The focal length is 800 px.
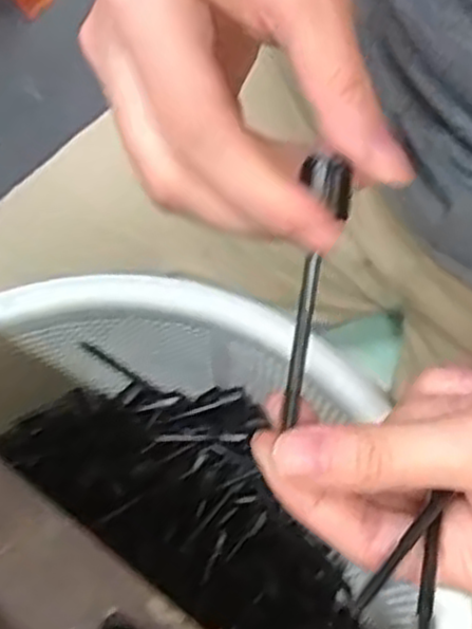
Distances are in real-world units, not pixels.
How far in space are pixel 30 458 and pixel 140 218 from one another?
17.2 centimetres

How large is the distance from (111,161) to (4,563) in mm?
320

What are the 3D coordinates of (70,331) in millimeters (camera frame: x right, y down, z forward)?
(-94, 10, 465)

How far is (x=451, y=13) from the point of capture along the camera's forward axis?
0.972 ft

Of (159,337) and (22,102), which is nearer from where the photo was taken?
(159,337)

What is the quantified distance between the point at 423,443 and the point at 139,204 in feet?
0.93

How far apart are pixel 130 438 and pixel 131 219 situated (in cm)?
13.1

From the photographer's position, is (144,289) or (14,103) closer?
(144,289)

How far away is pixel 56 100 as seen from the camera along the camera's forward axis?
1161 millimetres

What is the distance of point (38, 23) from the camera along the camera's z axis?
1201 mm

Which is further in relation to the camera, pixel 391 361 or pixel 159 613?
pixel 391 361

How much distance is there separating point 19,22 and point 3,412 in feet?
2.81

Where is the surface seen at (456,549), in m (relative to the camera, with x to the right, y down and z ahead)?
(0.062, 0.066, 0.217)

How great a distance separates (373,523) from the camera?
22.3 centimetres

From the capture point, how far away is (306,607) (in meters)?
0.46

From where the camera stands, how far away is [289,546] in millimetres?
473

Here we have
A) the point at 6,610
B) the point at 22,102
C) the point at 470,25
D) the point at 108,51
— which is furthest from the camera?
the point at 22,102

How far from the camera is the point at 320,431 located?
215 mm

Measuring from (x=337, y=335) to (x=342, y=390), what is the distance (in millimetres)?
78

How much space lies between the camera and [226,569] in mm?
458

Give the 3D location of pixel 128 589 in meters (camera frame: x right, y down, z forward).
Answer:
(-0.026, 0.067, 0.193)

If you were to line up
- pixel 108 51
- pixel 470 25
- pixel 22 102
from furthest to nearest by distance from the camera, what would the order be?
pixel 22 102, pixel 470 25, pixel 108 51

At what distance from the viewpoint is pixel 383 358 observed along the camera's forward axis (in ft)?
1.59
